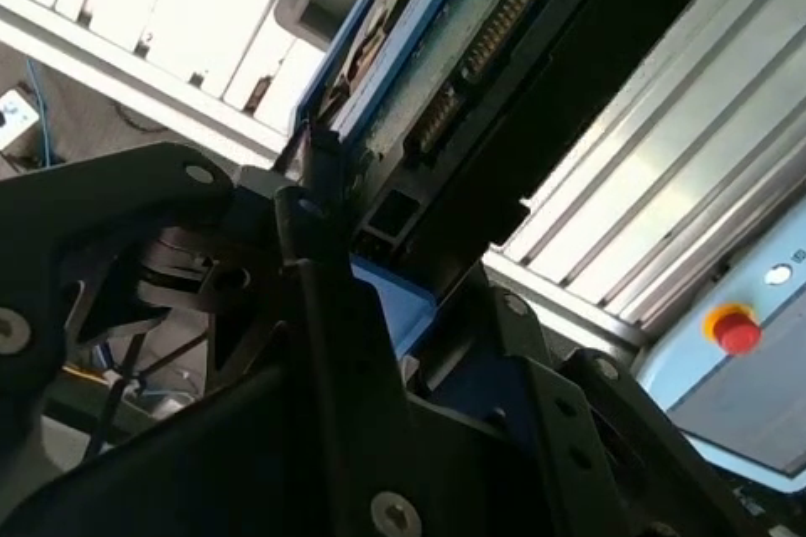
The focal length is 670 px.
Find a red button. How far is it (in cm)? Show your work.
Position in the image: (736, 331)
Edge pixels: (721, 317), (753, 349)
Apparent size = sqrt((753 - 721)^2 + (349 - 317)^2) = 45 px
True size ≈ 3.2 cm
Depth = focal length * true size / apparent size = 670 * 3.2 / 45 = 47.6 cm
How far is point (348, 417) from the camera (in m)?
0.074
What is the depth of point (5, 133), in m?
1.361
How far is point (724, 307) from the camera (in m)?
0.489
